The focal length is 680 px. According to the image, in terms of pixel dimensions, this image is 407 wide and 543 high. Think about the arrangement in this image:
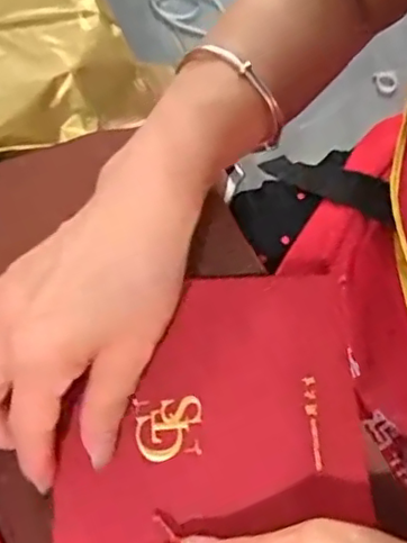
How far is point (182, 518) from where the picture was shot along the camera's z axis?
299 mm

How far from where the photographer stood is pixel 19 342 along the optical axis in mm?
259

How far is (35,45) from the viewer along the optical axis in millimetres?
403

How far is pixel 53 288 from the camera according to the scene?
0.862 ft

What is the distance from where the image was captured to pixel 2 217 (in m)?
0.37

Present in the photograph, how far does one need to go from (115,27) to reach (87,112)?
0.208 ft

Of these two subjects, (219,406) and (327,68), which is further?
(327,68)

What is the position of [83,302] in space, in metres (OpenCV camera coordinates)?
(-0.045, 0.012, 0.260)

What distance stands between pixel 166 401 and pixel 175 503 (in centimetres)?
4.3

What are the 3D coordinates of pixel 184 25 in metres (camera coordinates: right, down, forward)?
(-0.029, -0.385, 1.041)

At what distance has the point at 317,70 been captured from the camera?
13.91 inches

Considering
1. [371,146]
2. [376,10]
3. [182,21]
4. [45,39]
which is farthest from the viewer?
[182,21]

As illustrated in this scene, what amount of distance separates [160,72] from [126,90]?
11.1cm

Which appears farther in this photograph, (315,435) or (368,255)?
(368,255)

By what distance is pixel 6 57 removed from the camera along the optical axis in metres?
0.40

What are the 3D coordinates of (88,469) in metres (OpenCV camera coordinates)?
(-0.050, 0.086, 0.302)

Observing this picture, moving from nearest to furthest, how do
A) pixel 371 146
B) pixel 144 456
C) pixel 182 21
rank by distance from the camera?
pixel 144 456 < pixel 371 146 < pixel 182 21

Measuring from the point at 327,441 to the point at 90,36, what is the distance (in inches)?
10.79

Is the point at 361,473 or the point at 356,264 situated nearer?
the point at 361,473

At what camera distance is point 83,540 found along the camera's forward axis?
293 mm

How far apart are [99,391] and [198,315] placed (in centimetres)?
6.7

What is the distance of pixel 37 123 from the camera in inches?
15.67

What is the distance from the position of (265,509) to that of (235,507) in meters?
0.01
